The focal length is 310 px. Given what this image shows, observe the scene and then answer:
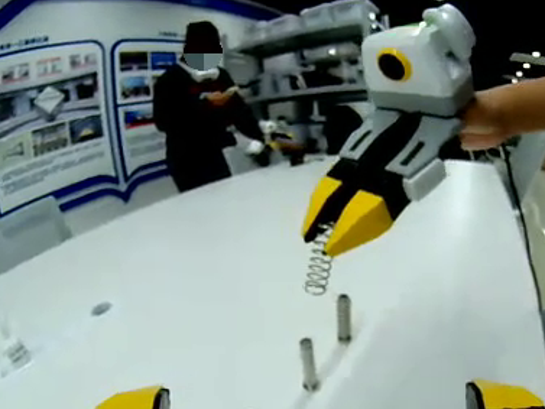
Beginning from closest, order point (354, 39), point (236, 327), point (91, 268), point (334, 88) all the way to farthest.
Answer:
point (236, 327), point (91, 268), point (334, 88), point (354, 39)

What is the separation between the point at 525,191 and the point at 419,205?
517 millimetres

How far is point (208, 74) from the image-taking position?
1526 millimetres

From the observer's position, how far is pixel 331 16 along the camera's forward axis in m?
2.137

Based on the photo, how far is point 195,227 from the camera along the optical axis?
0.770 m

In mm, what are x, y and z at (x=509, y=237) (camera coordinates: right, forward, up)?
(471, 477, -52)

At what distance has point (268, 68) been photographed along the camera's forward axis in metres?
3.112

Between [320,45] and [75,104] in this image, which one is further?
[320,45]

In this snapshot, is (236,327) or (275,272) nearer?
(236,327)

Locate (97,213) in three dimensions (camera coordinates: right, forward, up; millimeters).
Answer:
(-1264, 1952, -22)

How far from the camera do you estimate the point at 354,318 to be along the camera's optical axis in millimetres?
341

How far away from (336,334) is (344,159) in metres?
0.204

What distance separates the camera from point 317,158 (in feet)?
5.749

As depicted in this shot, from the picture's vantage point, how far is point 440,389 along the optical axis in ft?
0.689

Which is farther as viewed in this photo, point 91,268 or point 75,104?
point 75,104

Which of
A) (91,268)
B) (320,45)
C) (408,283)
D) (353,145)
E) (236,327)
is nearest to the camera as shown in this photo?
(353,145)

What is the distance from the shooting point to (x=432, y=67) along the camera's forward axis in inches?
6.58

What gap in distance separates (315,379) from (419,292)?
207 mm

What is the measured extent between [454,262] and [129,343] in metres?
0.502

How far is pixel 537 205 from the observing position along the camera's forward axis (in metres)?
2.608

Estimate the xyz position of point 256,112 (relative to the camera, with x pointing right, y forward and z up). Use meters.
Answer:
(-0.174, 2.981, 0.929)

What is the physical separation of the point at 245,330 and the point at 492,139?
33.8 centimetres

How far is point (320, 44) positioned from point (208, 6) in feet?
3.730
